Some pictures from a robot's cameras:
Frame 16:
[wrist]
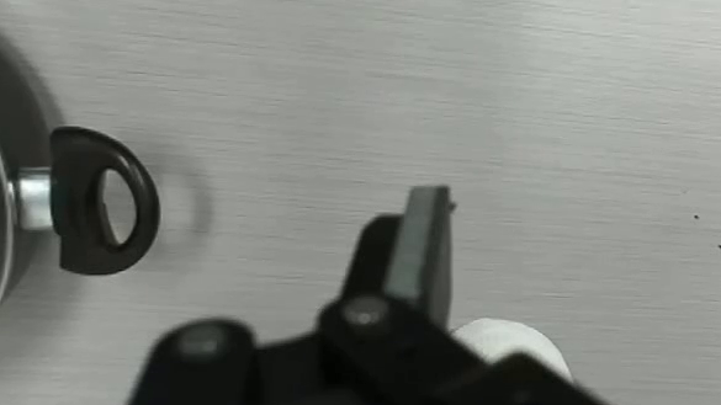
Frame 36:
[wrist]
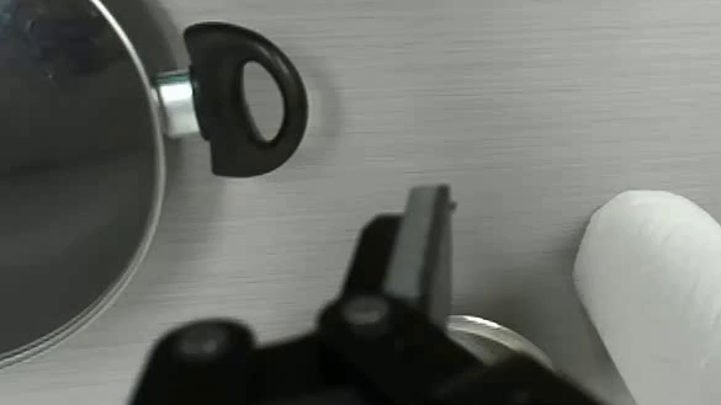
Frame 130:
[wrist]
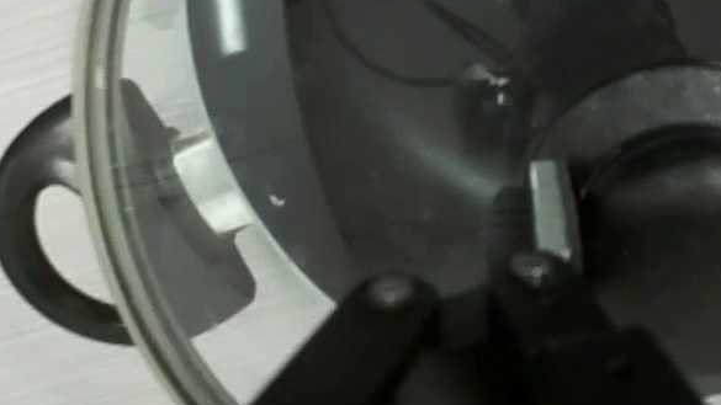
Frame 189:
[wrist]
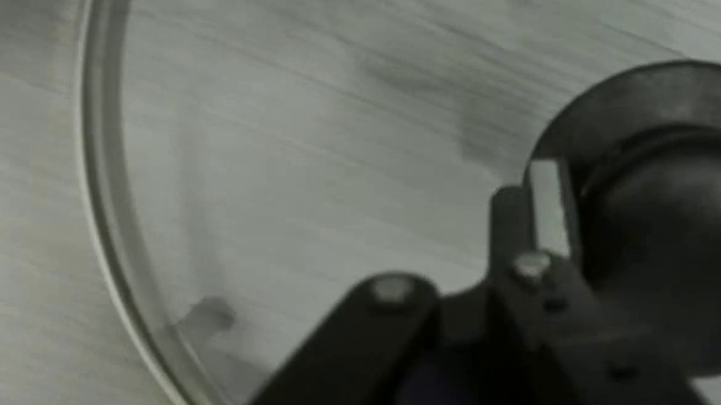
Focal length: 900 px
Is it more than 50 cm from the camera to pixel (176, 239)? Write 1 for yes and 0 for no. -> 0
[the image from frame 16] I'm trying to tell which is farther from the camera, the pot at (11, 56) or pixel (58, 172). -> Looking at the pot at (11, 56) and pixel (58, 172), the one further back is the pot at (11, 56).
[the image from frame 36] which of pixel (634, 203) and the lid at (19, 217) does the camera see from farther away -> From the camera's viewpoint, the farther of pixel (634, 203) and the lid at (19, 217) is pixel (634, 203).
